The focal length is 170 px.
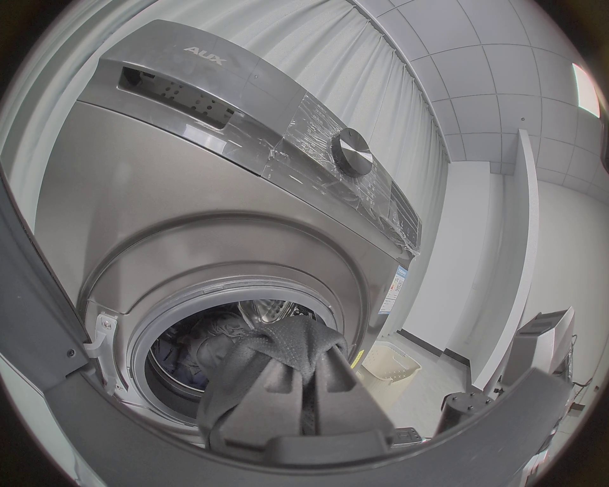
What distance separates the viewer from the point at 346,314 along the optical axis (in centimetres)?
26.5

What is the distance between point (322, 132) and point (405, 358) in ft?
3.371

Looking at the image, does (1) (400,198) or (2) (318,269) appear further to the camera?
(1) (400,198)

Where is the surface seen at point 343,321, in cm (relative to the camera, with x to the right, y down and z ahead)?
(6.9, 14.0, 26.8)

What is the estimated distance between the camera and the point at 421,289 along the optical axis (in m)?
1.974

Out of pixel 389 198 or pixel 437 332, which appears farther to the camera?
pixel 437 332

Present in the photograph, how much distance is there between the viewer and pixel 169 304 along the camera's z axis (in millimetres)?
122

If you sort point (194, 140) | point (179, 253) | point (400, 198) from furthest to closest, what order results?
point (400, 198)
point (179, 253)
point (194, 140)

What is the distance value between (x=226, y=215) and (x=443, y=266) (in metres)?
2.617

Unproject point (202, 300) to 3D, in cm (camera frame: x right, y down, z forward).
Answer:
(-9.7, 5.5, 13.7)

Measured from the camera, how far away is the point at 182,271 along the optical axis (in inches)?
5.13

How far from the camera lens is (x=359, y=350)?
312 millimetres

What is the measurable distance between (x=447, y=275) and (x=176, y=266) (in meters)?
2.633

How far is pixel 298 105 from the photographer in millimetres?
142

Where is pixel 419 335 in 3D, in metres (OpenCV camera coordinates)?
(1.567, 1.266, 1.767)

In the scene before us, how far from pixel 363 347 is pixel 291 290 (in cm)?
26.9

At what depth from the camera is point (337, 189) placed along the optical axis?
182 mm

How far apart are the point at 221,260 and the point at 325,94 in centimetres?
97.3

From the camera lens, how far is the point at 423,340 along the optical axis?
170.1 centimetres

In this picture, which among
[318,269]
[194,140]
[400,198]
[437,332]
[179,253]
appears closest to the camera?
[194,140]

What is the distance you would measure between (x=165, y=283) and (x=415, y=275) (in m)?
2.227

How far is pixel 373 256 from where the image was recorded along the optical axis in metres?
0.253

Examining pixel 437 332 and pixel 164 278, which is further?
pixel 437 332
